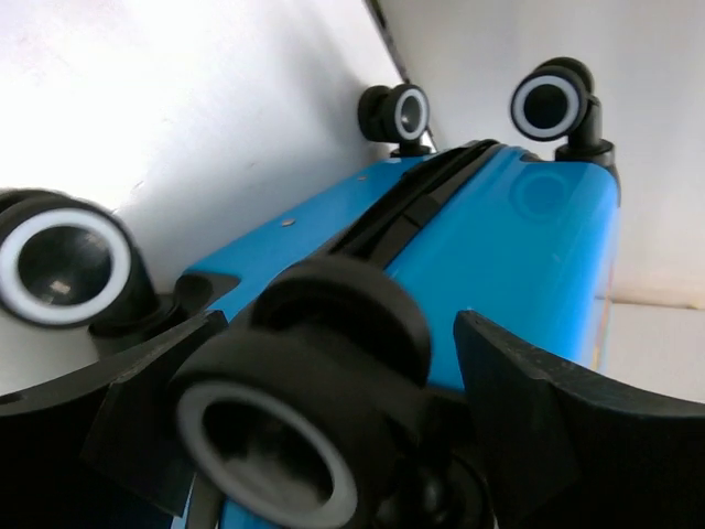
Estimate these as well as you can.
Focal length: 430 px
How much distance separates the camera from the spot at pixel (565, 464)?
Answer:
around 0.074 m
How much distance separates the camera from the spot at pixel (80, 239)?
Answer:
around 0.165 m
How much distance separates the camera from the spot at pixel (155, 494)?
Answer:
around 0.098 m
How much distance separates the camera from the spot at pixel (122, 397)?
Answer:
around 0.085 m
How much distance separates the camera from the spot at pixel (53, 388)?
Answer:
around 0.082 m
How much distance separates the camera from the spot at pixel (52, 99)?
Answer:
around 0.202 m
